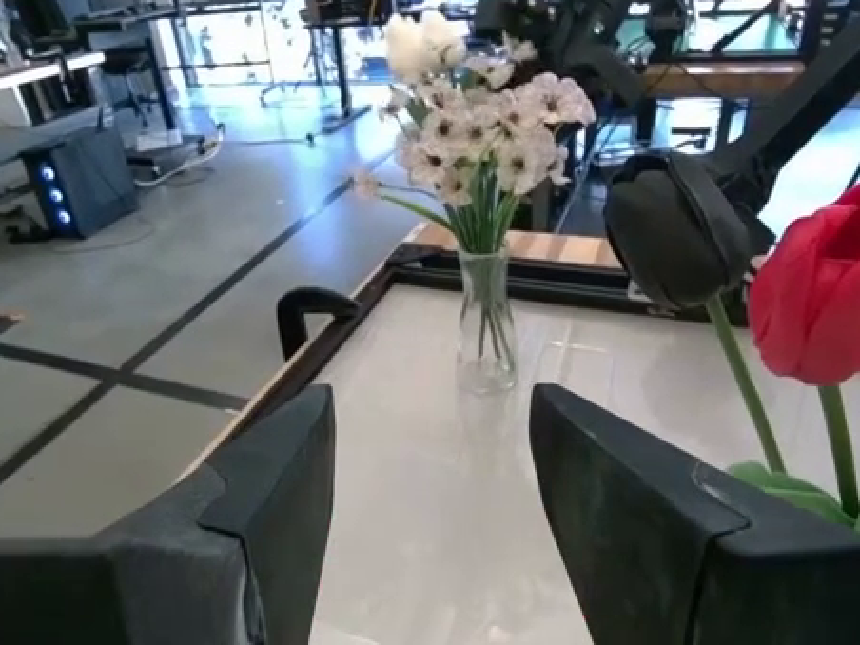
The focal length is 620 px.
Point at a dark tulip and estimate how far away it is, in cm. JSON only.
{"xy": [676, 227], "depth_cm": 17.9}
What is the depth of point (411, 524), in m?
0.469
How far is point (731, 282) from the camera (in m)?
0.181
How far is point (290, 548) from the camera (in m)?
0.075
